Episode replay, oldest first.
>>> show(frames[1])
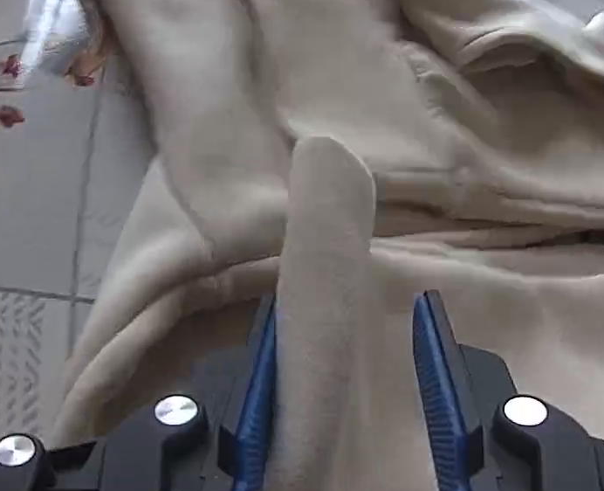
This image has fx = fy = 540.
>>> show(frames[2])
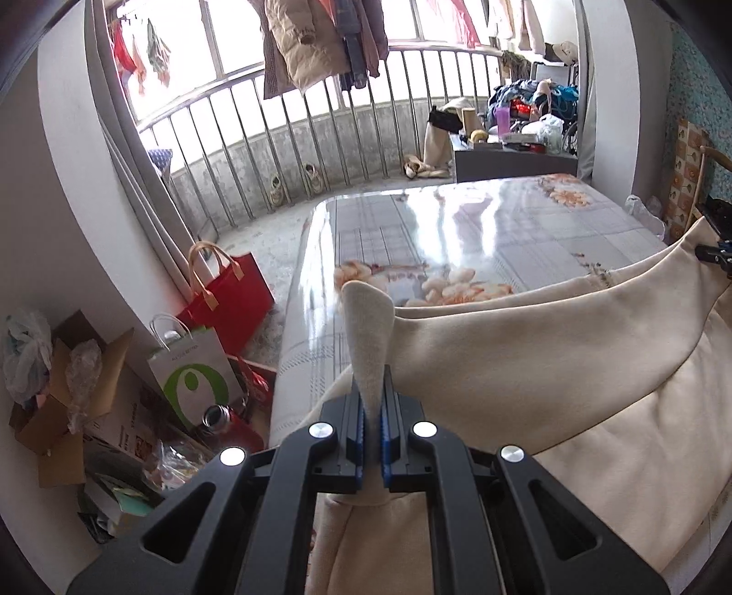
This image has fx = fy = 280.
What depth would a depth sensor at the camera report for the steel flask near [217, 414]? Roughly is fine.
About 55 cm from the camera.
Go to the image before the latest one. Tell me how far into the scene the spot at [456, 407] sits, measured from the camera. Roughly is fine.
I'd estimate 8 cm.
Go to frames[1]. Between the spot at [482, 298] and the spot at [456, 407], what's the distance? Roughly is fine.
The distance is about 11 cm.
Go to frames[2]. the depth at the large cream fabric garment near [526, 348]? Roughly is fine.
Close to 15 cm.
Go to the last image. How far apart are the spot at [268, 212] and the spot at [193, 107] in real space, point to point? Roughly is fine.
Just about 100 cm.
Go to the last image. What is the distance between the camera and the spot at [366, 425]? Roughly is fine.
I'd say 10 cm.
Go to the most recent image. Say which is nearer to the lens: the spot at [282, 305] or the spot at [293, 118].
Closer: the spot at [282, 305]
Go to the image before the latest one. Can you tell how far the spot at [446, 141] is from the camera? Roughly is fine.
Depth: 20 cm.
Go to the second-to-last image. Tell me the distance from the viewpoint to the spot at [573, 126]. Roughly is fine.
29 cm or so.
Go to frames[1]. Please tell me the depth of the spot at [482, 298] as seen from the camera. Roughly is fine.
Its depth is about 18 cm.
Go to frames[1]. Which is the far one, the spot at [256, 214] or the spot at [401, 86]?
It's the spot at [401, 86].
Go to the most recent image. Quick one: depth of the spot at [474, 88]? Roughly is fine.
About 161 cm.
